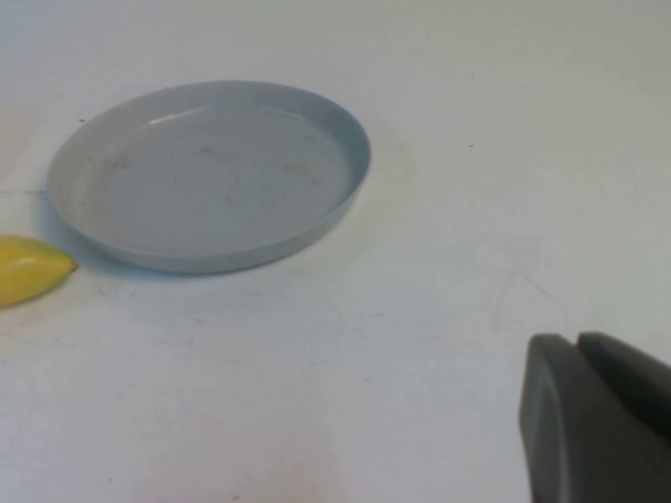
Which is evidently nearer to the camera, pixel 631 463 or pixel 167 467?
pixel 631 463

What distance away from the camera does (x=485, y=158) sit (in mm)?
395

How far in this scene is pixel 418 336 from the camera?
28.9 centimetres

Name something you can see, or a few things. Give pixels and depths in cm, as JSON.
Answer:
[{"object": "grey plate", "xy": [211, 173], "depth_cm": 38.4}]

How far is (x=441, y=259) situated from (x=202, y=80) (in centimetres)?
25.3

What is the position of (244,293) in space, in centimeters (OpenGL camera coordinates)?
(-4.0, -1.7, -30.9)

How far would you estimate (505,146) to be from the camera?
407mm

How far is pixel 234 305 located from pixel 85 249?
9.3 centimetres

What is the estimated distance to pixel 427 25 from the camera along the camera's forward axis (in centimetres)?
54.8

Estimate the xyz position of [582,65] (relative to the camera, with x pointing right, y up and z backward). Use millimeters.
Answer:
(196, 149, -489)

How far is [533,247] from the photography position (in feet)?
1.093

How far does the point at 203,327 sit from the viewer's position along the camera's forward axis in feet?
0.964

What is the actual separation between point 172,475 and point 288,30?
0.410 m

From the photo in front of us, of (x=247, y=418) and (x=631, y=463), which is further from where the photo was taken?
(x=247, y=418)

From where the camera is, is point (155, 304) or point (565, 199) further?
point (565, 199)

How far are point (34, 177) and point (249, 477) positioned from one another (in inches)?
9.67

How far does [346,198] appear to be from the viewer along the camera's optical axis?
0.361 metres

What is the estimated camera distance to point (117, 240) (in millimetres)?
338
